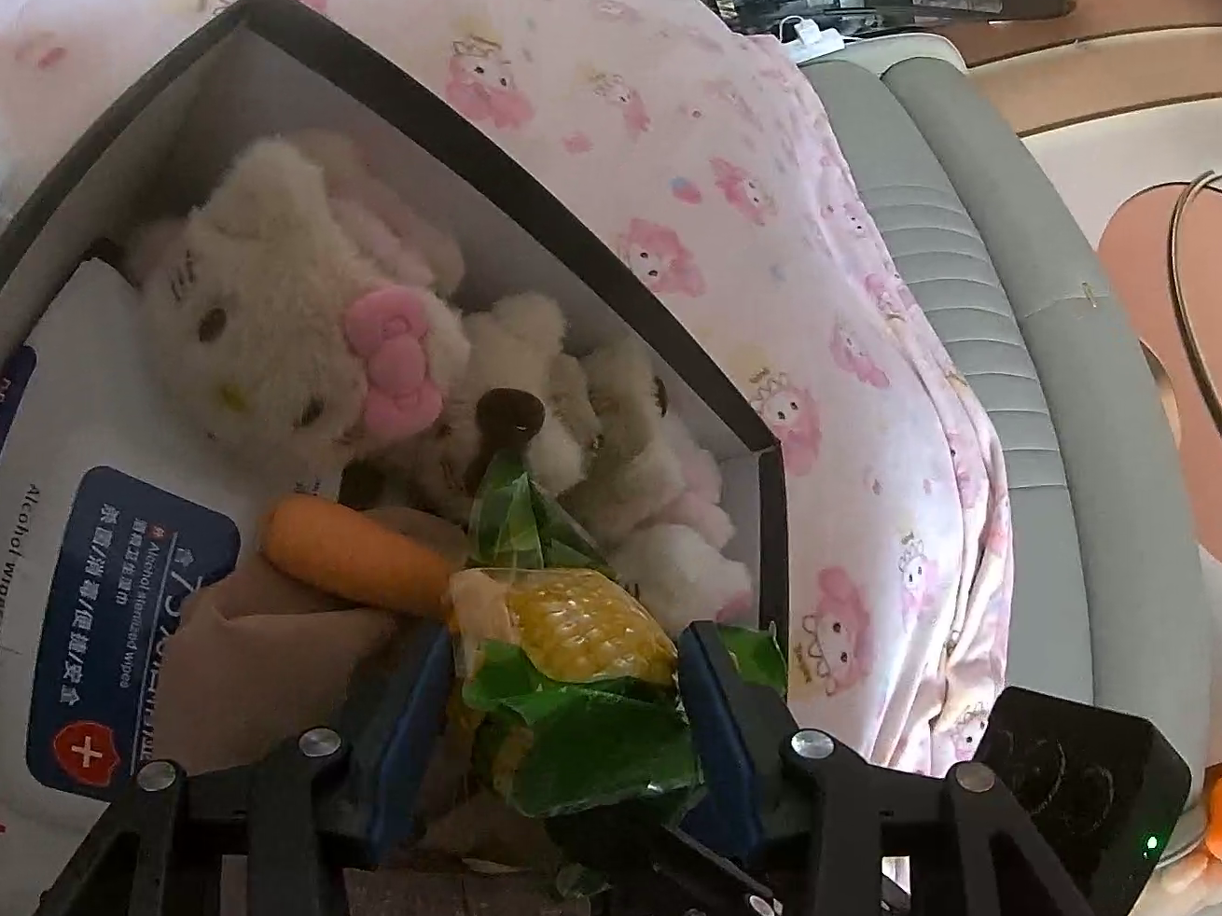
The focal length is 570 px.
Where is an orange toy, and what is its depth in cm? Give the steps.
Pixel: (322, 542)
Edge pixels: (342, 597), (375, 521)
Span in pixels = √((375 − 342)² + (597 − 521)²) = 83 px
True span ≈ 2.0 cm
Depth = focal length × true span / span in pixels = 570 × 2.0 / 83 = 13.7 cm
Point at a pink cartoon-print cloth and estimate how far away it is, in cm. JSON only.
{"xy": [680, 134], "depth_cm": 46.5}
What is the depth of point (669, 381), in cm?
23.6
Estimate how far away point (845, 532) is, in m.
0.37
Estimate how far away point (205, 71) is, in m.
0.09
